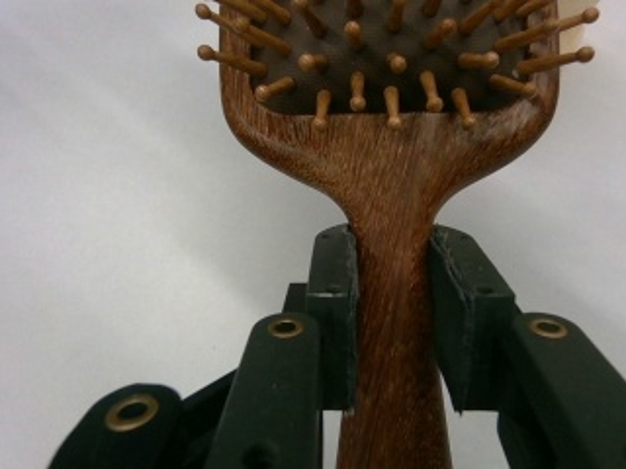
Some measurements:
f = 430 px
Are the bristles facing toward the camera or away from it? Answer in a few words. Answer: Toward the camera
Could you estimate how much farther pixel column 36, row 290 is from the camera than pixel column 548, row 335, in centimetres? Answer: 12.6 centimeters.
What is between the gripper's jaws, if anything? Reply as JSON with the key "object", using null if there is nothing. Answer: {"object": "wooden hairbrush handle"}
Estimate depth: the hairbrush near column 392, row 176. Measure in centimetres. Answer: 8.5 centimeters.
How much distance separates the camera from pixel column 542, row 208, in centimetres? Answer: 18.7 centimeters.
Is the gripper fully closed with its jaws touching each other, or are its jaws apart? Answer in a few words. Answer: Jaws apart, partly open
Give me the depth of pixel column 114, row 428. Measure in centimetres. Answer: 5.6 centimeters.
